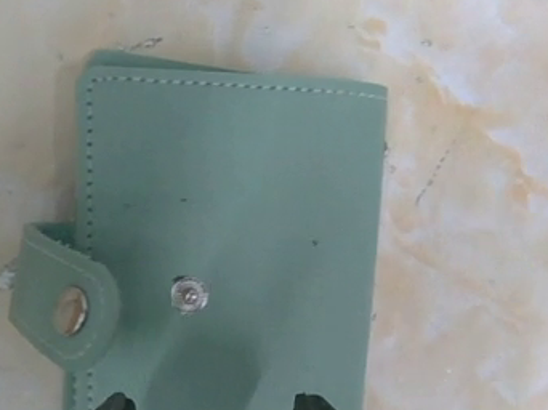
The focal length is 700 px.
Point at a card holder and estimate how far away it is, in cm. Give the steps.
Location: (194, 293)
Opposite edges: (18, 265), (371, 307)
Apparent span = sqrt((371 - 18)^2 + (307 - 265)^2) = 355 px
Actual span ≈ 8.8 cm
Distance = focal length * actual span / apparent span = 700 * 8.8 / 355 = 17.4 cm
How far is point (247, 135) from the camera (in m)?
0.162
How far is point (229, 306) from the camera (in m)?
0.168
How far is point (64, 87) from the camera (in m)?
0.166
